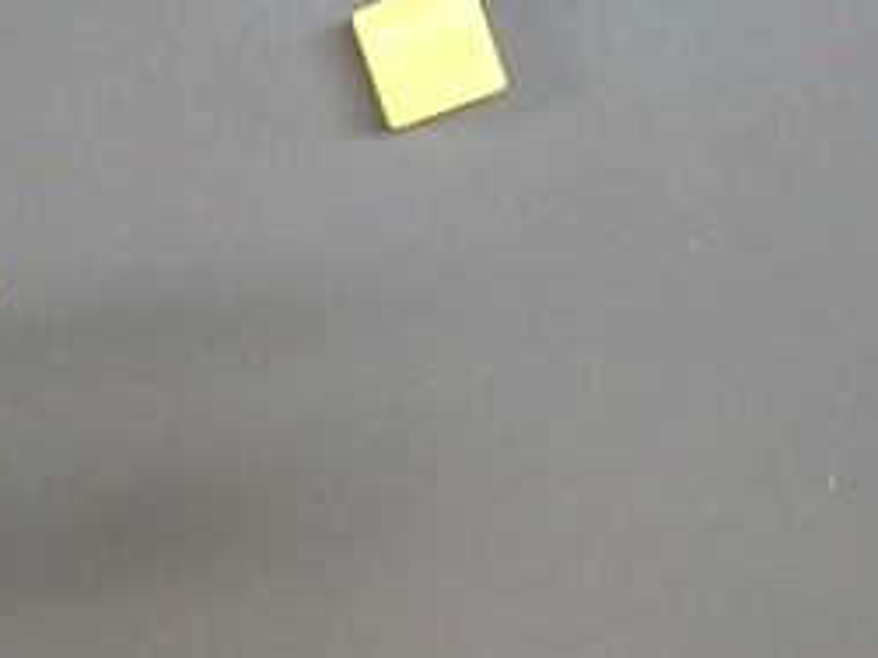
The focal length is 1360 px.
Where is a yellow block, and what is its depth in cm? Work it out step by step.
Location: (428, 43)
Endpoints: (369, 72), (487, 30)
Size in pixels = √((487 − 369)² + (72 − 30)²) = 125 px
True size ≈ 5.1 cm
Depth = focal length × true size / size in pixels = 1360 × 5.1 / 125 = 55.5 cm
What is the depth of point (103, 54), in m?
0.586
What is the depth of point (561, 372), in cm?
61.4
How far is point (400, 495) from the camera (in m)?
0.623
